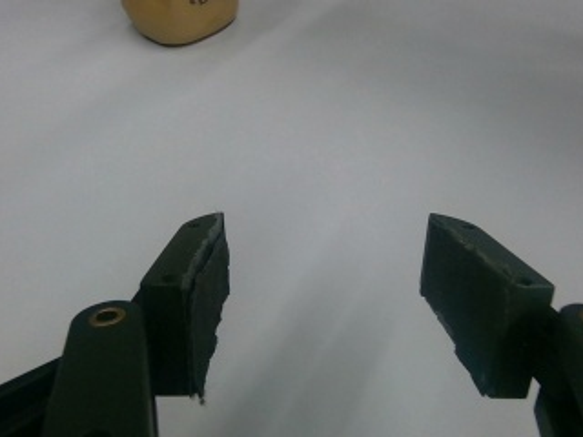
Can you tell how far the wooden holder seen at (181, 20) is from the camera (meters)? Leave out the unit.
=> 0.270
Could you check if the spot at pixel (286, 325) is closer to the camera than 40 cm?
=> Yes.
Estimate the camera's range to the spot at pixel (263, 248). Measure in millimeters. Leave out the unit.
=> 198
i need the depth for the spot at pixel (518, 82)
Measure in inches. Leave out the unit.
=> 11.5
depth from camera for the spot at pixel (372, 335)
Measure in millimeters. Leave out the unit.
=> 177
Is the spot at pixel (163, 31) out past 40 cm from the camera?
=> No.
